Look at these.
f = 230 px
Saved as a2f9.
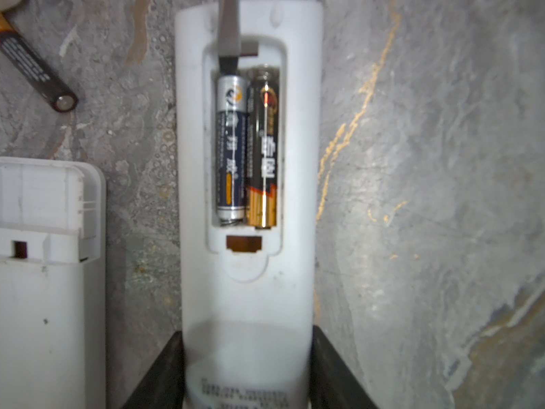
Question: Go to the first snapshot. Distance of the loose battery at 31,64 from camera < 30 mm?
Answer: No.

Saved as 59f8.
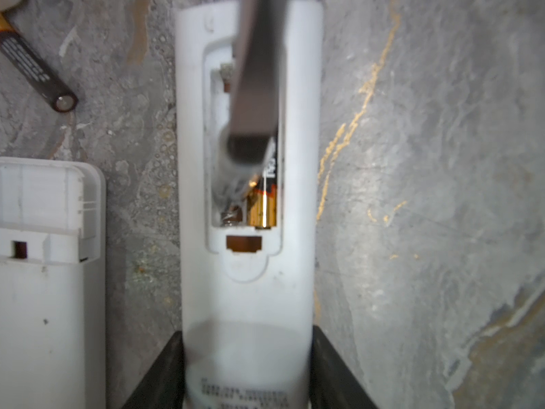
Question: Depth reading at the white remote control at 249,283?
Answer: 75 mm.

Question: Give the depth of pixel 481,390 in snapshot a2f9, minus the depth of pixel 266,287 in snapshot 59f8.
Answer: 26 mm.

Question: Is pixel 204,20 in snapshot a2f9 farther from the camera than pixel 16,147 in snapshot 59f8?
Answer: No.

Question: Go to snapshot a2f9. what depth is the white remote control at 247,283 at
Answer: 76 mm.

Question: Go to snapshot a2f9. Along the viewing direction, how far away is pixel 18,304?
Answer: 75 mm.

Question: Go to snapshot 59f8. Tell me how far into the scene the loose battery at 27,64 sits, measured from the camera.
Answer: 79 mm.

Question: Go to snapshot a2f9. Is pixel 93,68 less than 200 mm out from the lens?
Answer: Yes.

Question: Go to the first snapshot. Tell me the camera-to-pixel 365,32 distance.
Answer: 91 mm.

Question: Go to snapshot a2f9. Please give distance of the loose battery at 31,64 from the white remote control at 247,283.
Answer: 114 mm.

